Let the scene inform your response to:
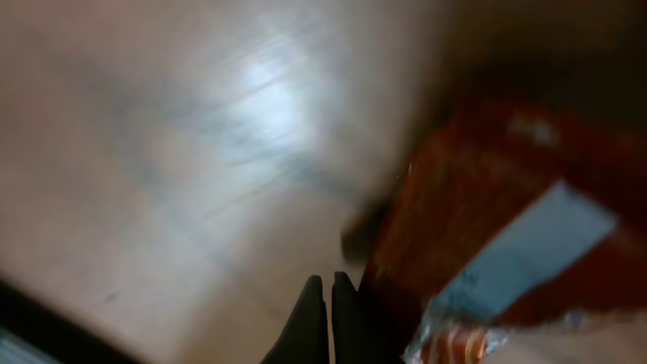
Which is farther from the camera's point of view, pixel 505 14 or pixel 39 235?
pixel 39 235

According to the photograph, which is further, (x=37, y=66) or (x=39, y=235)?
(x=39, y=235)

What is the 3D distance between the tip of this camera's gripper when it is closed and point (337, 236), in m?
0.02

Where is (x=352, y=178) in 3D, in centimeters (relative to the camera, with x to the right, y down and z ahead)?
(0.9, -0.1, 9.0)

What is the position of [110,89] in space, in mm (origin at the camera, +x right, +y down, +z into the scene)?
(-60, -26, 94)

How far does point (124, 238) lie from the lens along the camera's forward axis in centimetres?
13.2

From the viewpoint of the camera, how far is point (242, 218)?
0.11m

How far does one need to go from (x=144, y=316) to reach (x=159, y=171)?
9.9 cm

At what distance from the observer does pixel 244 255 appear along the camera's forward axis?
0.12 m

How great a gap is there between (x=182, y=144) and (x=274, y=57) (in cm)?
4.1

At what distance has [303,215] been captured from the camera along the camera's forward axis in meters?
0.10

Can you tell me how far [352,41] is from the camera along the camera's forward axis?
0.232 ft

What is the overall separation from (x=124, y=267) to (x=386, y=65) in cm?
13.9

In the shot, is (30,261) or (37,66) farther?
(30,261)

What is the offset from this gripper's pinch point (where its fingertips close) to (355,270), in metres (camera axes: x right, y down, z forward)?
(0.012, -0.005, 0.013)

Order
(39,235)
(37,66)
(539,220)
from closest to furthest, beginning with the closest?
1. (539,220)
2. (37,66)
3. (39,235)

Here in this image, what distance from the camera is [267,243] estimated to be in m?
0.11

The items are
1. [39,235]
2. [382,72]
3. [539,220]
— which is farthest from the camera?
[39,235]

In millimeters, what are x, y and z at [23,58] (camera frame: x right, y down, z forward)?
(-87, -36, 95)

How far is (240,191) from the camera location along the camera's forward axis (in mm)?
102

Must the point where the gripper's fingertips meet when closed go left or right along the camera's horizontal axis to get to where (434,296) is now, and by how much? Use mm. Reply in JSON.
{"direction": "right", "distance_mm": 21}

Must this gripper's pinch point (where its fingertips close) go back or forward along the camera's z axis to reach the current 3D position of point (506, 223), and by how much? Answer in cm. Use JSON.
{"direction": "back", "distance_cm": 4.3}

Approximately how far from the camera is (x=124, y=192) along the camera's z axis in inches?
4.59

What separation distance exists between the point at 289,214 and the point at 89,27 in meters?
0.07

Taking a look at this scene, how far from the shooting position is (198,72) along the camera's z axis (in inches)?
3.30

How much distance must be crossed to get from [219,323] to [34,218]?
0.302 feet

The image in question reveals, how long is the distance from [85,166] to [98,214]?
2.3 cm
